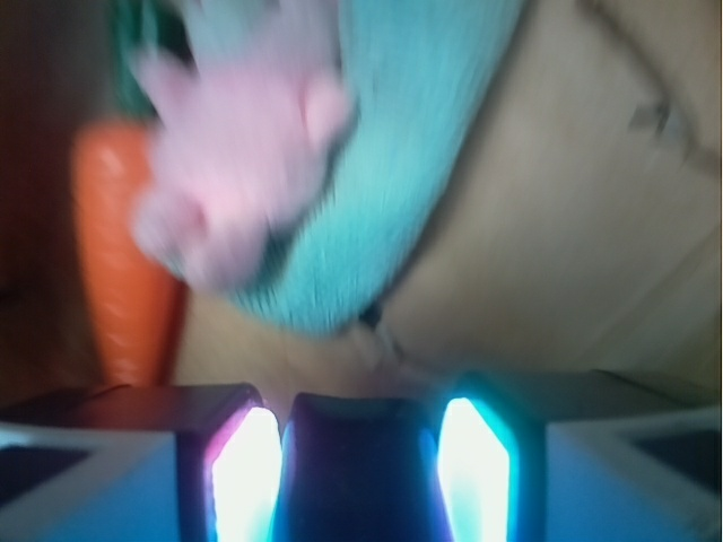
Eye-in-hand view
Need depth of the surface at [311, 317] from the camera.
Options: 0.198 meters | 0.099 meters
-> 0.099 meters
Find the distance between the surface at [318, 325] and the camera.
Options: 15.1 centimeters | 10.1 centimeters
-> 10.1 centimeters
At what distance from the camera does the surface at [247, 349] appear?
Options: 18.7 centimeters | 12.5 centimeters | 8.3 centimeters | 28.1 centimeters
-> 12.5 centimeters
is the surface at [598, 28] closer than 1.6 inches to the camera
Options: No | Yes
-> No
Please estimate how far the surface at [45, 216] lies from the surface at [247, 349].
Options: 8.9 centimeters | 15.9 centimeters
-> 8.9 centimeters
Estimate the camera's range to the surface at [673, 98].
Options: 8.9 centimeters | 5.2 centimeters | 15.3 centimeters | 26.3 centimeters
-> 8.9 centimeters
